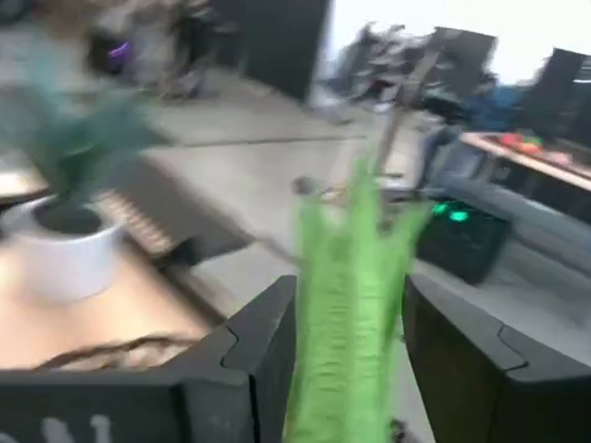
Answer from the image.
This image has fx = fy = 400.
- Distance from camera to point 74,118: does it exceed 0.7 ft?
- yes
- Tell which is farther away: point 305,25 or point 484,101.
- point 305,25
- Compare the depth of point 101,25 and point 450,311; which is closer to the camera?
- point 450,311
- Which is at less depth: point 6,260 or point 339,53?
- point 6,260
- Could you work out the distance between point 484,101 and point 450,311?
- 10.7 ft
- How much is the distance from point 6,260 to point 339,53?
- 13.2 ft
